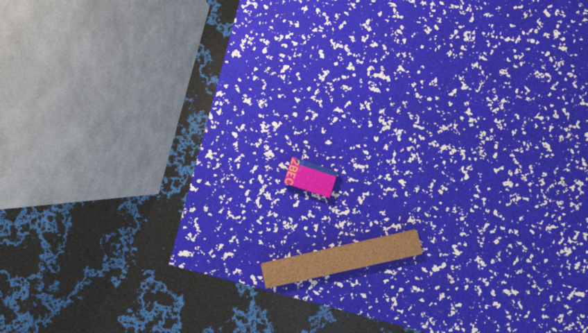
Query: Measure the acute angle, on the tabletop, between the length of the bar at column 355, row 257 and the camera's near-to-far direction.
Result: 77 deg.
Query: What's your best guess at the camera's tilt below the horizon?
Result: 88 deg.
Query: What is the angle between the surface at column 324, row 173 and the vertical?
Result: 90 deg.
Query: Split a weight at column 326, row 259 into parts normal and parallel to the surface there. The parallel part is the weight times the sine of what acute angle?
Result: 0 deg.
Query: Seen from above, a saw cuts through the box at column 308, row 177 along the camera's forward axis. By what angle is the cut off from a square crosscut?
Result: 18 deg.
